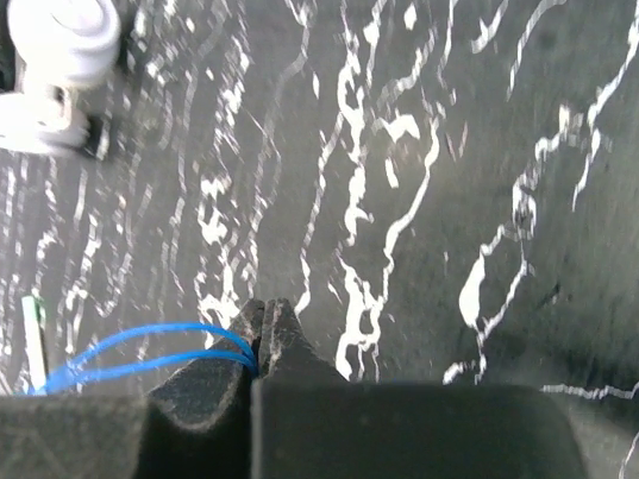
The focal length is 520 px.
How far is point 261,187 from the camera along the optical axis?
11.63 inches

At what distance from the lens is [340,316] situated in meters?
0.25

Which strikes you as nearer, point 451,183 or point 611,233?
point 611,233

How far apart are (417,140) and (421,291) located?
0.06 metres

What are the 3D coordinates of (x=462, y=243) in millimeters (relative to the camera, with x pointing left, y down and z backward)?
(-56, 1, -206)

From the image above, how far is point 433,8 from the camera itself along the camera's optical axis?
219mm

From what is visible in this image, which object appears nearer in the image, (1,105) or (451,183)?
(451,183)

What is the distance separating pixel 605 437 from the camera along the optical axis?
168mm

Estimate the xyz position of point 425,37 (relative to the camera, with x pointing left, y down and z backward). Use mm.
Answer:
(-44, -85, -221)

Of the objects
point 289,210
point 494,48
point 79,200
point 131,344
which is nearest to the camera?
point 494,48

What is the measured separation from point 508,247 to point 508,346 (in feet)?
0.12

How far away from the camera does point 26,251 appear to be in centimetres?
60.5

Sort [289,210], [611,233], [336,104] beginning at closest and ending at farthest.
[611,233]
[336,104]
[289,210]

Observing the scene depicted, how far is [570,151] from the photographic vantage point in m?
0.18

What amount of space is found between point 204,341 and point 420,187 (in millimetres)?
183

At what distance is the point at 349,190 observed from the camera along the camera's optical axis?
0.25 m

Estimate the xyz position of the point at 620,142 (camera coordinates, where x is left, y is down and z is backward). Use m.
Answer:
(-0.096, -0.031, -0.169)

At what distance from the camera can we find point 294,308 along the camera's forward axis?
271 millimetres

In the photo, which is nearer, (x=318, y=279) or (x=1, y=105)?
(x=318, y=279)

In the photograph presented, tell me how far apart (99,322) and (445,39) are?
37.5cm

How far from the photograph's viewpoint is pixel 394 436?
1.24 inches

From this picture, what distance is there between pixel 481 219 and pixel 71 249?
430mm

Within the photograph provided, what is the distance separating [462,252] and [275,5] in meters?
0.18
